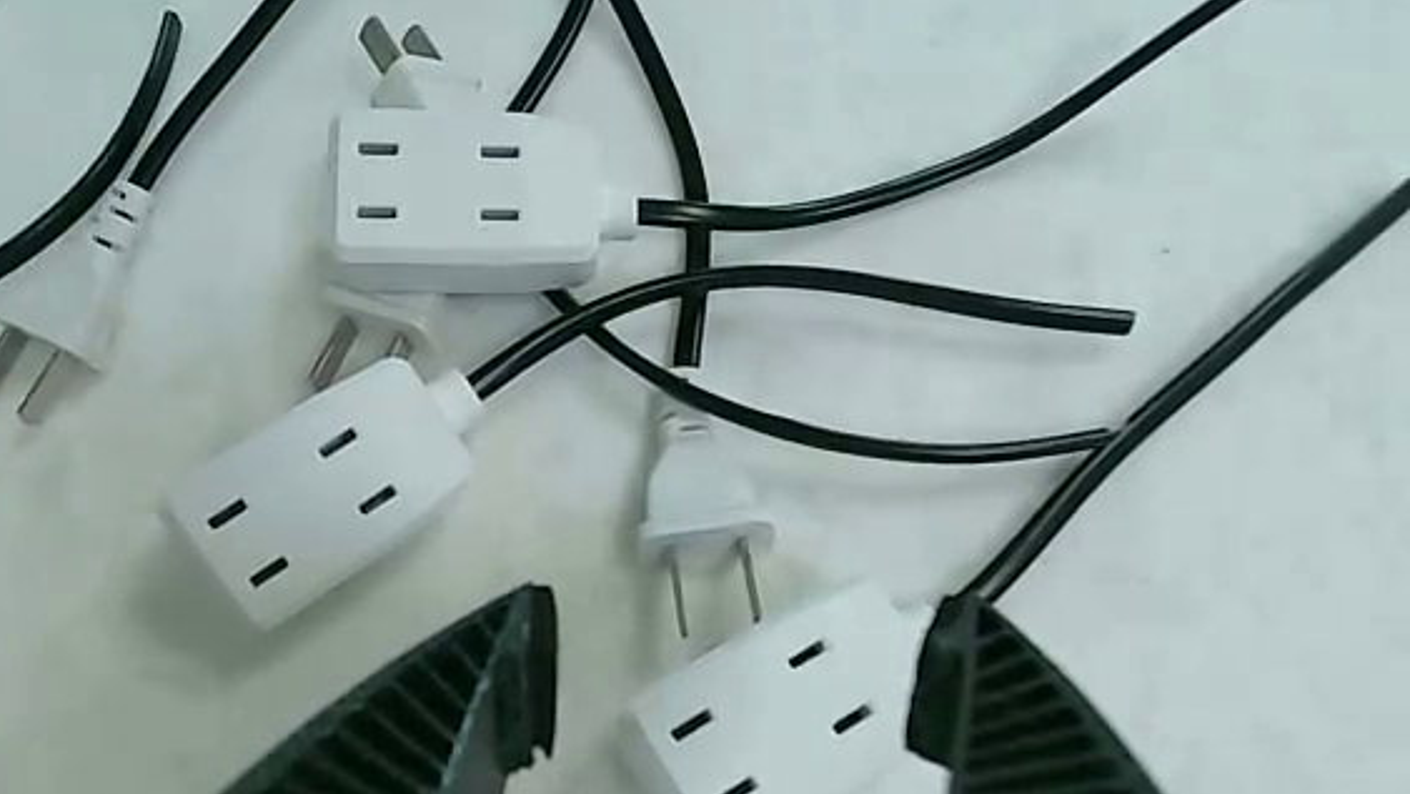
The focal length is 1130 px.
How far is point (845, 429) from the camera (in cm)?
21.6
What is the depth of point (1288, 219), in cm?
22.6
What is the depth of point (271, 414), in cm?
22.5
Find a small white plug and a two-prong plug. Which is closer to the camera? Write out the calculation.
Small white plug: at (66, 309), depth ~ 23.6 cm
Two-prong plug: at (705, 517), depth ~ 19.8 cm
Comparison: 19.8 < 23.6
Closer: two-prong plug
